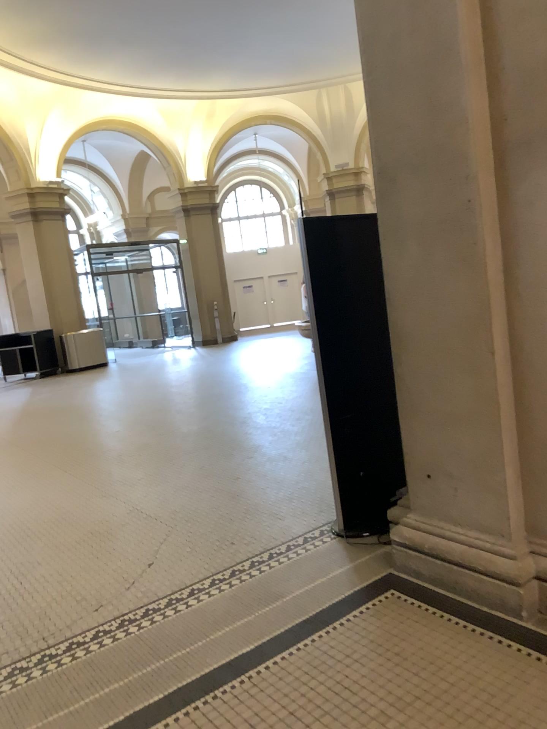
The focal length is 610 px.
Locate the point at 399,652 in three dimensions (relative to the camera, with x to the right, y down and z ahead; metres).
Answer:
(0.48, 1.12, 2.36)

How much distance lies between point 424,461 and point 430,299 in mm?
765

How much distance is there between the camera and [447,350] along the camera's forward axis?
262 centimetres

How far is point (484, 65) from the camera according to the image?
2371 mm

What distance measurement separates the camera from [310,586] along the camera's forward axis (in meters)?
2.97

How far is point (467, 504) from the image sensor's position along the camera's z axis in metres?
2.68

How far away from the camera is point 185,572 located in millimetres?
3305

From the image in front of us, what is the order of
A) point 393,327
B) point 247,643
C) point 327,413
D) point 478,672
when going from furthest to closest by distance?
1. point 327,413
2. point 393,327
3. point 247,643
4. point 478,672

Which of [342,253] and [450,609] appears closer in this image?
[450,609]

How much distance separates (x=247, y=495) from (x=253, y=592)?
4.62 feet

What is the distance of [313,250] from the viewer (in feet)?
11.0

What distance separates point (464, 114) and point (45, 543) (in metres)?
3.48

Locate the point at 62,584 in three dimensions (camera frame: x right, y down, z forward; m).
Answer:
(-1.17, 1.22, 3.35)

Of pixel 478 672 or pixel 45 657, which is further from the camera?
pixel 45 657

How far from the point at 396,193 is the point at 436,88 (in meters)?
0.45

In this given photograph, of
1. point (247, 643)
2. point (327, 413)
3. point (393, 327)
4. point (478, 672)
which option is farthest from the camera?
point (327, 413)

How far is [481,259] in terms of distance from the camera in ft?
7.91

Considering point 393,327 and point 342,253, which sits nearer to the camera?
point 393,327

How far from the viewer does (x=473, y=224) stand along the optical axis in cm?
240

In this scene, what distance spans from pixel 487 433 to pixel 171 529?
2.24 m

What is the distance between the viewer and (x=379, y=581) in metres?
2.93

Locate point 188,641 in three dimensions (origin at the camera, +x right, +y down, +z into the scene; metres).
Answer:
(-0.38, 1.21, 2.64)

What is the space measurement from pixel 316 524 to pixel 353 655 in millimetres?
1368
